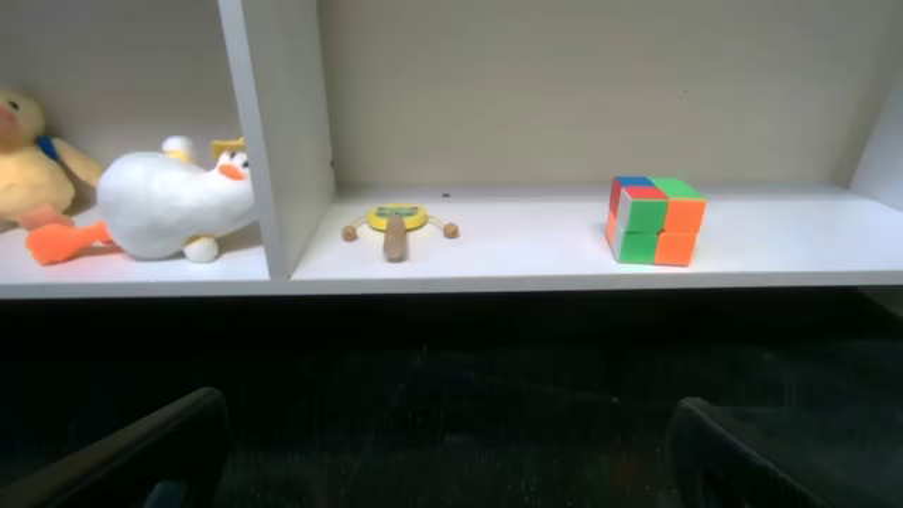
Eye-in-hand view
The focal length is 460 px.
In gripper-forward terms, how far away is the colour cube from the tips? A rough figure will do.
around 226 millimeters
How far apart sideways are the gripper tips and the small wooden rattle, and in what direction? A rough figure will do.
left by 46 millimeters
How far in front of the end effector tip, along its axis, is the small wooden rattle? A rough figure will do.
around 270 millimeters
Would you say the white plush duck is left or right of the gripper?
left
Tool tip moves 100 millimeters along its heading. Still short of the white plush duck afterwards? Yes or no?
yes
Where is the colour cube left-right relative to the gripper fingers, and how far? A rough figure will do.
right by 138 millimeters
